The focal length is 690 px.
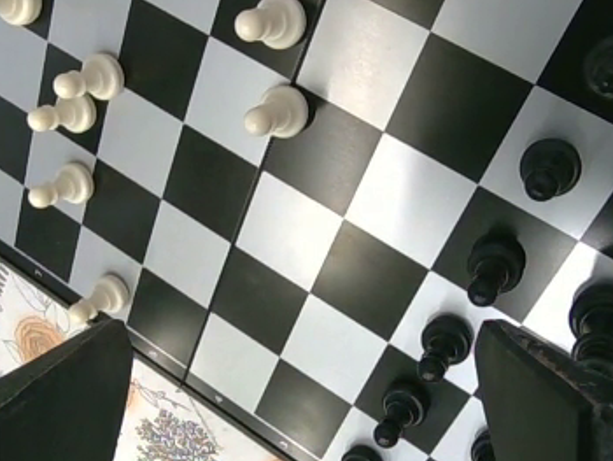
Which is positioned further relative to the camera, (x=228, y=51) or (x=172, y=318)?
(x=172, y=318)

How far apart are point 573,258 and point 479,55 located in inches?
2.45

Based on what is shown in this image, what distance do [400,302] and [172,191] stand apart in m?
0.091

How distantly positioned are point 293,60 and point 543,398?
0.136m

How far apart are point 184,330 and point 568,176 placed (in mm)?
157

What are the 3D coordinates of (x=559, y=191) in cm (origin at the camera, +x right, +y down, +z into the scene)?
(6.6, -1.0, 17.8)

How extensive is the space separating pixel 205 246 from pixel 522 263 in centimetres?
11.2

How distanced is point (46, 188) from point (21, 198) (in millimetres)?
42

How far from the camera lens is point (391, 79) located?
19.8 cm

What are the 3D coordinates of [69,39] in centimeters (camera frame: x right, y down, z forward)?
(-8.5, -6.8, 24.6)

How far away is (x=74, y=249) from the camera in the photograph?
0.282 meters

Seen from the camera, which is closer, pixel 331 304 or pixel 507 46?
pixel 507 46

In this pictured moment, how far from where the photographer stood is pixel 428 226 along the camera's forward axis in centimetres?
20.8

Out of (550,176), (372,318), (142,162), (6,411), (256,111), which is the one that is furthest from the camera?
(142,162)

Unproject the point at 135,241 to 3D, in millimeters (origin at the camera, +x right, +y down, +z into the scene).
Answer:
(-66, 4, 264)

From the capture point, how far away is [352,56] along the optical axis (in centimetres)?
20.1

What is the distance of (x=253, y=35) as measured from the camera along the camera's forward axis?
191mm

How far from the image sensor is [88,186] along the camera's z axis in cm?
26.2

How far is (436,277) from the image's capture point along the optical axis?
0.213 m

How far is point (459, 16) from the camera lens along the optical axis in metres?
0.184

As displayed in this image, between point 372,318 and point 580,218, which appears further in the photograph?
point 372,318

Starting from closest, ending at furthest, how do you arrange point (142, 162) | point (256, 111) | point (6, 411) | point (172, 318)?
1. point (6, 411)
2. point (256, 111)
3. point (142, 162)
4. point (172, 318)

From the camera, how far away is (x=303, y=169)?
0.725 feet
